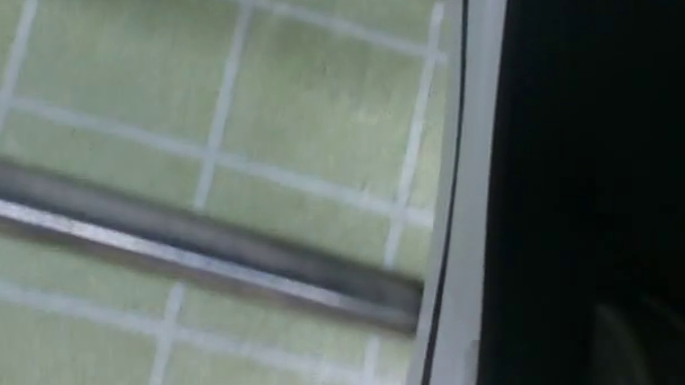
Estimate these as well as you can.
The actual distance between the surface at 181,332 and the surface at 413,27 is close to 3.9 in.
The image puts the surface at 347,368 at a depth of 9.9 in.
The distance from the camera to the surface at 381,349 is 10.0 in.
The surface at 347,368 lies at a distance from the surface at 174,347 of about 1.7 in.
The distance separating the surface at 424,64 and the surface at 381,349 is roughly 2.9 in.
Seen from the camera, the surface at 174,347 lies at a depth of 9.4 in.
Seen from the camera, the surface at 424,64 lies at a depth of 10.6 in.
